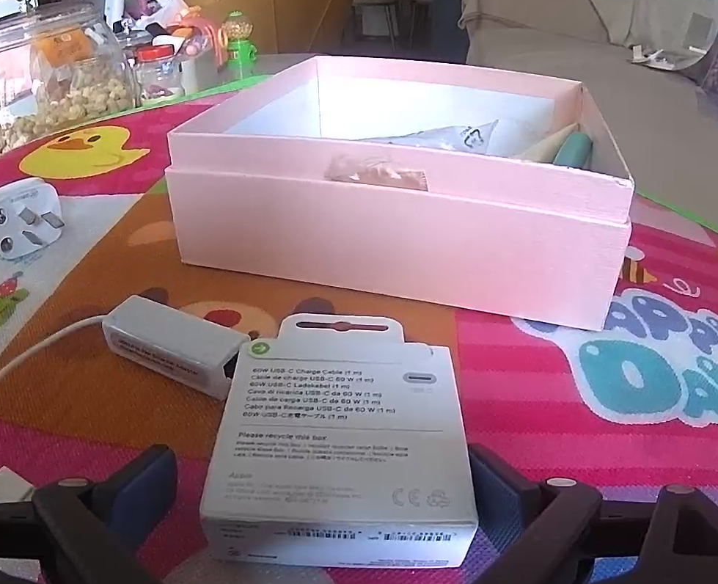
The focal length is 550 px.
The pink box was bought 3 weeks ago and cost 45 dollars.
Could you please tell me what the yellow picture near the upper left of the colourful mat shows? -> It shows a yellow duck.
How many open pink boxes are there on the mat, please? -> There is one open pink box.
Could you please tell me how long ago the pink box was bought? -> 3 weeks ago.
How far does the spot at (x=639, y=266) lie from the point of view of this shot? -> The spot at (x=639, y=266) sits about 27.1cm away.
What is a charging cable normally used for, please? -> Charging electronic devices.
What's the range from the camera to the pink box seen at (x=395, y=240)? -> About 22.1cm.
